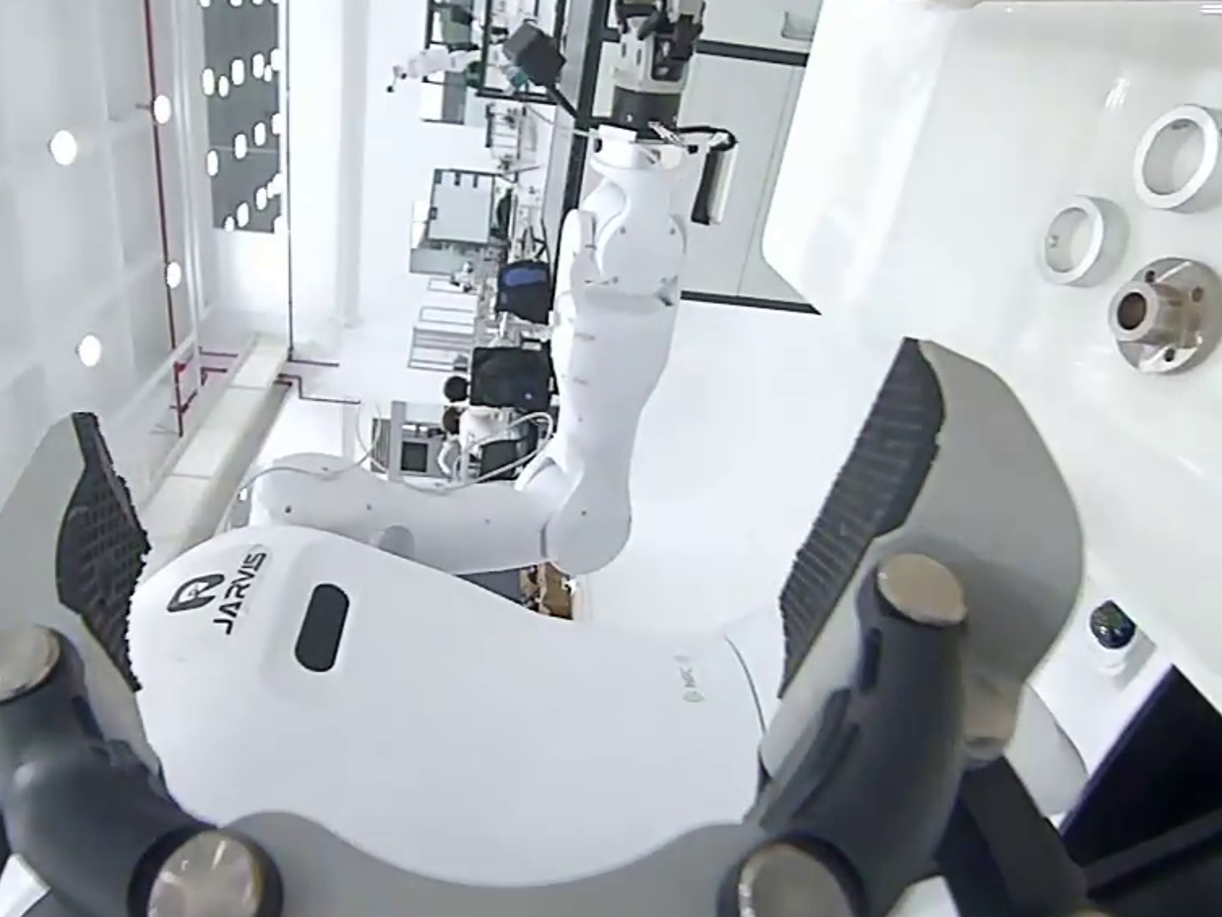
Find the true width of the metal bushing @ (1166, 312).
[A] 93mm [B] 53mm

B

